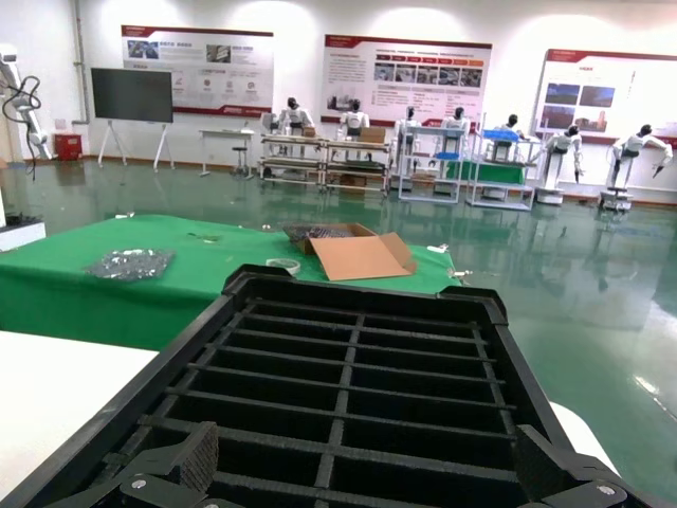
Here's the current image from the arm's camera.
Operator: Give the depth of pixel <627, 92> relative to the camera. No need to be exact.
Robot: 577 centimeters
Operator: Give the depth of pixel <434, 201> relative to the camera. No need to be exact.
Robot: 629 centimeters
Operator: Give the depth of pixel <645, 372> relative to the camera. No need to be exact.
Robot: 230 centimeters
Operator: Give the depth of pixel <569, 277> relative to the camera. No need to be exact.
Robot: 363 centimeters
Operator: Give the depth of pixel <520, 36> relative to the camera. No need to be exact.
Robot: 591 centimeters
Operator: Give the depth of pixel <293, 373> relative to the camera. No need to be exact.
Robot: 41 centimeters
